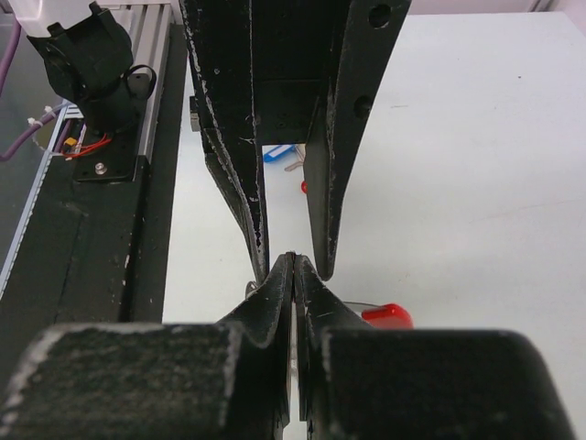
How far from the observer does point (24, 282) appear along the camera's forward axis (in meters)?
0.364

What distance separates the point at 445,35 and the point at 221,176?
61.9 cm

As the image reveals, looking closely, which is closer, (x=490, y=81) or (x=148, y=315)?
(x=148, y=315)

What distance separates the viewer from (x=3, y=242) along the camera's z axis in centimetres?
39.2

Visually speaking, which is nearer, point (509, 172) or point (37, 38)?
point (37, 38)

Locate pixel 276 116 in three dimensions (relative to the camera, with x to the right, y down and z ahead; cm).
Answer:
(-1.0, -5.1, 17.4)

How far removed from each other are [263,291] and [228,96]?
0.070m

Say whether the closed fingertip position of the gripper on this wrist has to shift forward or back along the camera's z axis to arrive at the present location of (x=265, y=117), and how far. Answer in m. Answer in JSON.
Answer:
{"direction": "forward", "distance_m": 0.024}

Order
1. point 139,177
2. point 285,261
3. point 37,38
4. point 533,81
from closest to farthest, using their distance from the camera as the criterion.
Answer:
point 285,261
point 37,38
point 139,177
point 533,81

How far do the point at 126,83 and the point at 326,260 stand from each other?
41.6 cm

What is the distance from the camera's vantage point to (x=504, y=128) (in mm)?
509

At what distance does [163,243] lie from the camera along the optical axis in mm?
403

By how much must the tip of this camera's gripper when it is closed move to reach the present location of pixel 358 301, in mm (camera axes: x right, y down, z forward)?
(64, 64, 218)

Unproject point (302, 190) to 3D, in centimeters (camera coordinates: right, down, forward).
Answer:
(0.7, -3.9, 44.0)

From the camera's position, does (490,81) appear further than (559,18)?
No

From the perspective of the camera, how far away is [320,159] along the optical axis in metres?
0.162

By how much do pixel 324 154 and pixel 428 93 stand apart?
0.465 metres

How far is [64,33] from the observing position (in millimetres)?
346

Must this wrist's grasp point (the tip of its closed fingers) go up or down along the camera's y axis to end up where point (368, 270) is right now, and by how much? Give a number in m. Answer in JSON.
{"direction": "down", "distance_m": 0.035}

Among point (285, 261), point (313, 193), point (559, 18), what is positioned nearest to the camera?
point (285, 261)

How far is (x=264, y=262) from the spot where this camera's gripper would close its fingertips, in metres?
0.017

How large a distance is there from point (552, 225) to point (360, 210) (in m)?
0.231

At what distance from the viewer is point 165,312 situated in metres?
0.360

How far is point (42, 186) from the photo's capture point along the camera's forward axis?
0.430m

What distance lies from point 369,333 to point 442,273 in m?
0.386

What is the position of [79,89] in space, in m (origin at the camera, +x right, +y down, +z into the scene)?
(-0.240, -0.146, 0.390)

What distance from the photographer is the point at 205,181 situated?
1.461 feet
